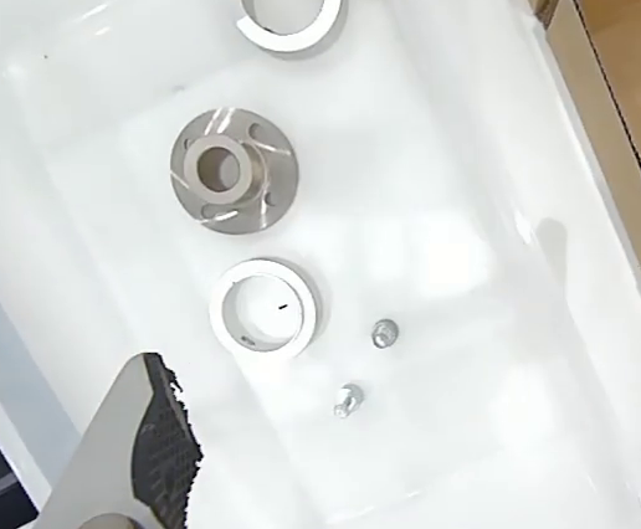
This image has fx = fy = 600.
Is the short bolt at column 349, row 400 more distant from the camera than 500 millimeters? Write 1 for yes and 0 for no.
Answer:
0
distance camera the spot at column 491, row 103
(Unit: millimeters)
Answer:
Maybe 266 millimeters.
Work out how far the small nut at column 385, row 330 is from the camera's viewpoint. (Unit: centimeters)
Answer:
Depth: 28.4 centimeters.
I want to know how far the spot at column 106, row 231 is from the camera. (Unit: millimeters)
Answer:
316 millimeters or so.
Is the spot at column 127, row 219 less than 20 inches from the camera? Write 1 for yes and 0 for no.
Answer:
1
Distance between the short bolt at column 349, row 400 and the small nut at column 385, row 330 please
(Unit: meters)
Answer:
Looks like 0.041 meters.
